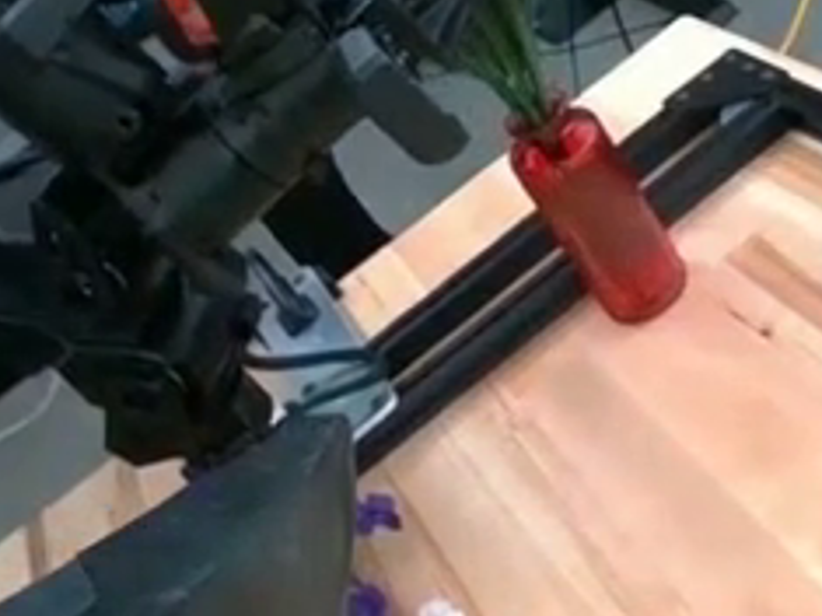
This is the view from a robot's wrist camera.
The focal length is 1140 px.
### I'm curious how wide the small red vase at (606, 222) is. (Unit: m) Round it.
about 0.05 m

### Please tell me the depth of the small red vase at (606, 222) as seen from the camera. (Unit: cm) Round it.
about 55 cm

